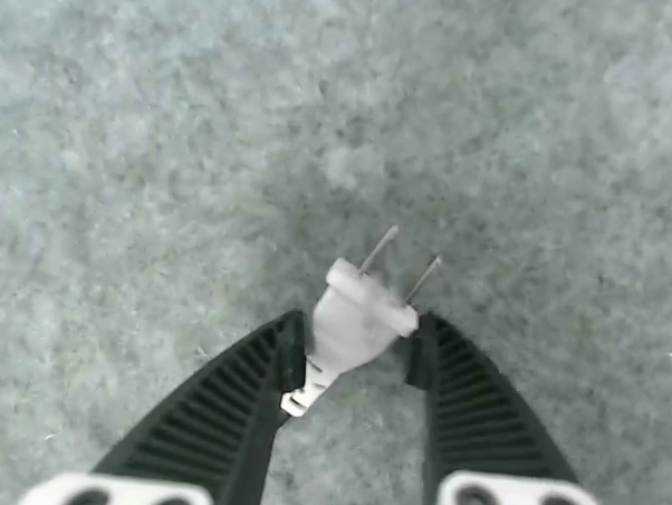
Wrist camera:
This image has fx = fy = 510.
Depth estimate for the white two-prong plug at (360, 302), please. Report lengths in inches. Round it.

I'd say 4 in.

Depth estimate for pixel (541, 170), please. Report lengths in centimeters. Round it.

It's 12 cm away.

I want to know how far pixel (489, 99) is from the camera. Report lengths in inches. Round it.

Roughly 5 in.

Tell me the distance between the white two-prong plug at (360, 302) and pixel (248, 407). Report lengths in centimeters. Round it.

Around 3 cm.

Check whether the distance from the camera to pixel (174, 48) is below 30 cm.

yes

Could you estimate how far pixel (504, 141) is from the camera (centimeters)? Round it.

12 cm.

